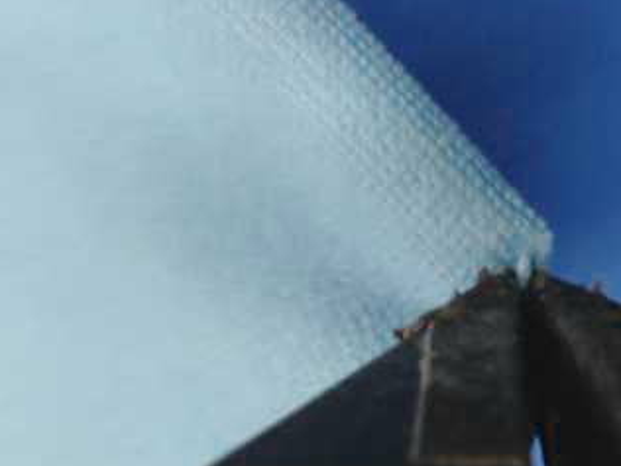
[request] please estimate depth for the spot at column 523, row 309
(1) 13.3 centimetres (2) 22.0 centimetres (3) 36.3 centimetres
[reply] (1)
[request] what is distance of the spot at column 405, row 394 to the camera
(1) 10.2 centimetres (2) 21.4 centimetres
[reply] (1)
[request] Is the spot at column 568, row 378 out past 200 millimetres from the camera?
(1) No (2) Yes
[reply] (1)
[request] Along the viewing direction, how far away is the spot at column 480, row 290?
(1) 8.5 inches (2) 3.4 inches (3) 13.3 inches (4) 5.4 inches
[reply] (4)
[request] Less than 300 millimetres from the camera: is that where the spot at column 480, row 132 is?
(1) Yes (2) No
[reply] (1)
